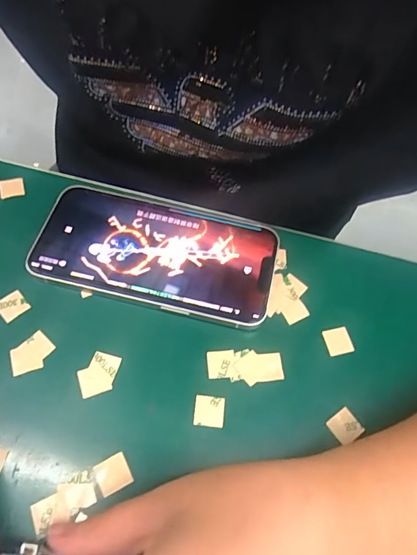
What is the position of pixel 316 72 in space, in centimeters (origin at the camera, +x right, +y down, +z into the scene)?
(5.1, -9.7, 19.5)

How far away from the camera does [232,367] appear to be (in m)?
0.229

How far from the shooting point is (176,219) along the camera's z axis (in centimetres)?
26.6

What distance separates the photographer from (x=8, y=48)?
4.387 feet

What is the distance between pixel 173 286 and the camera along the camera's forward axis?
0.792 ft

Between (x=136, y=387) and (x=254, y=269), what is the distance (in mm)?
97

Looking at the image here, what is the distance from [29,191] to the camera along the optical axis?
277 mm

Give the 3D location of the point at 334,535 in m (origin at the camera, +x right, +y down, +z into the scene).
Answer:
(0.043, 0.088, 0.141)

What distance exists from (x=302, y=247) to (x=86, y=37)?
175 millimetres

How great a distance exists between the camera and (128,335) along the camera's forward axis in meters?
0.232

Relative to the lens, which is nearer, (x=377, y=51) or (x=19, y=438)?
(x=377, y=51)

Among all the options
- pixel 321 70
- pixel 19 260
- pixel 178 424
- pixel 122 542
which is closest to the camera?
pixel 122 542

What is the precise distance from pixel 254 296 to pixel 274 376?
47 millimetres

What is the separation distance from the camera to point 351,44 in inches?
7.07

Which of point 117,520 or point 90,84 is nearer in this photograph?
point 117,520

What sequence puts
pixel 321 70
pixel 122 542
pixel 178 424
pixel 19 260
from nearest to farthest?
pixel 122 542
pixel 321 70
pixel 178 424
pixel 19 260

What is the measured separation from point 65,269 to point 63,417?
0.274ft

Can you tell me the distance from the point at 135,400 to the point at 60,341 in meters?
0.054

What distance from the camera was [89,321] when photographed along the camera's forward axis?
0.773 feet

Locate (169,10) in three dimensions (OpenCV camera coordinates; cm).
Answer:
(-1.9, -13.0, 20.0)

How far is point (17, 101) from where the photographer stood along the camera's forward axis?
4.492 ft

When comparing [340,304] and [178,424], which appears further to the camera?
[340,304]

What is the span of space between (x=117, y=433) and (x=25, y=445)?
45 mm
